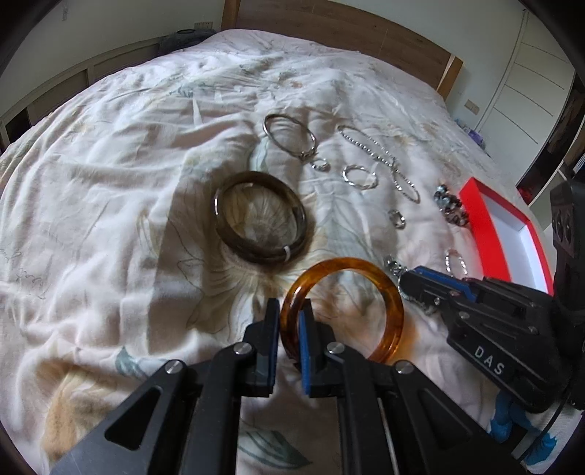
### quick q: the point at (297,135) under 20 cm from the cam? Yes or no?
No

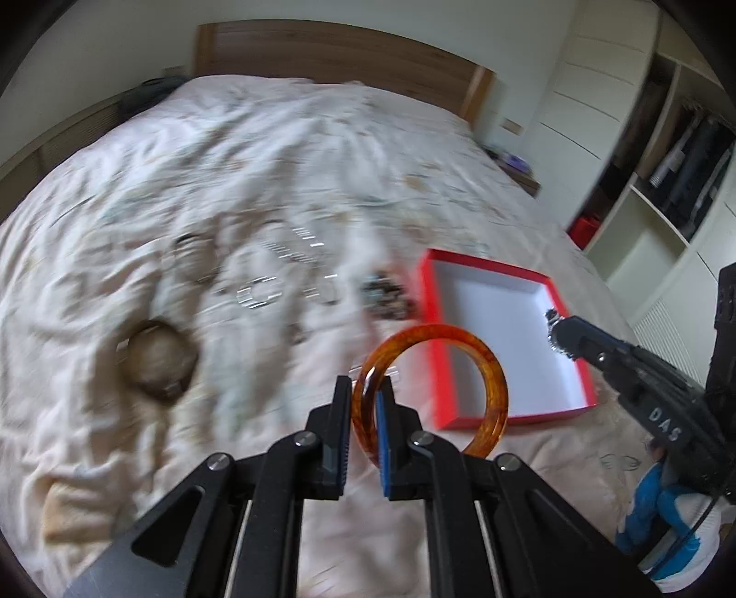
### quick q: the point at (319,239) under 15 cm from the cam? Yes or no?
No

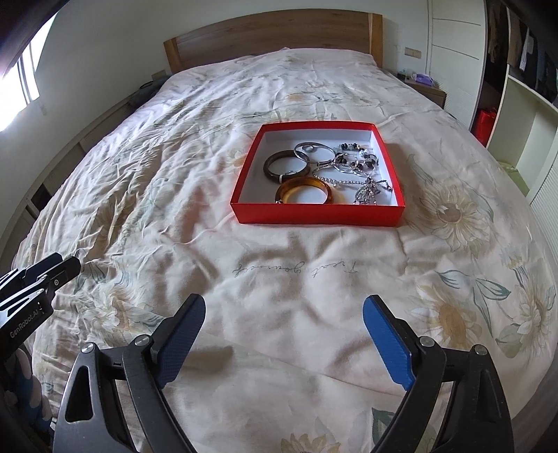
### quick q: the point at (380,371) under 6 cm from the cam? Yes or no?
No

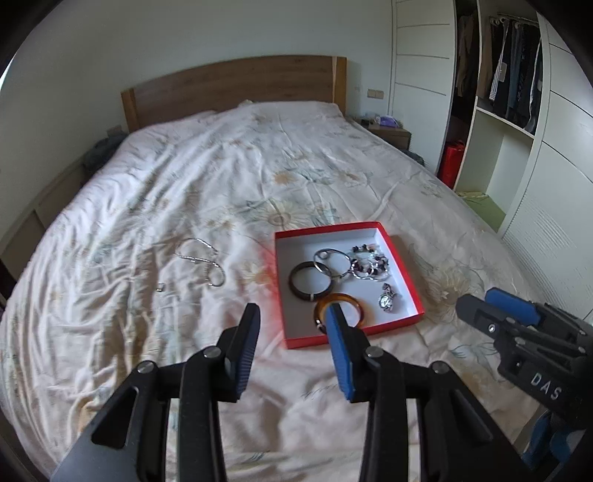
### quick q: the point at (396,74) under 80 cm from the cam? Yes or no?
No

